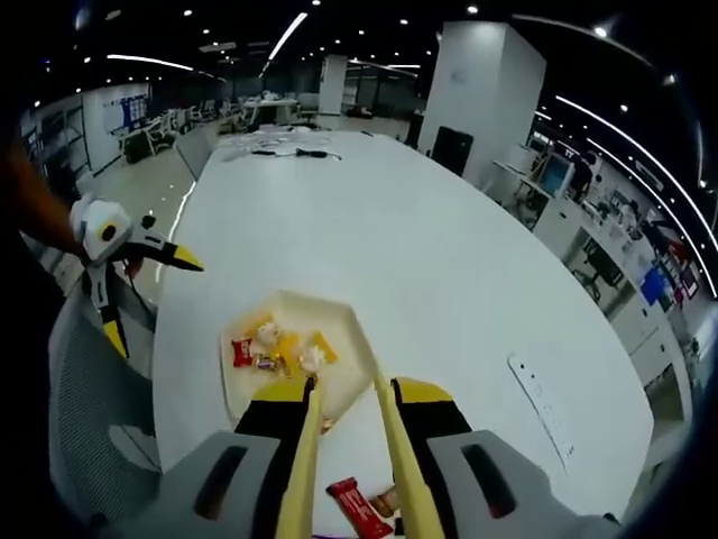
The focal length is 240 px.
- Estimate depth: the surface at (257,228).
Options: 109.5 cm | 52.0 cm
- 52.0 cm
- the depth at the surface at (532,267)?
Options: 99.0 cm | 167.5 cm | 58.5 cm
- 58.5 cm
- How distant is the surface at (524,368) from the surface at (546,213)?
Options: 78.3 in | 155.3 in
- 78.3 in
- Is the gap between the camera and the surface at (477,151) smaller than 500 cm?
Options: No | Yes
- Yes
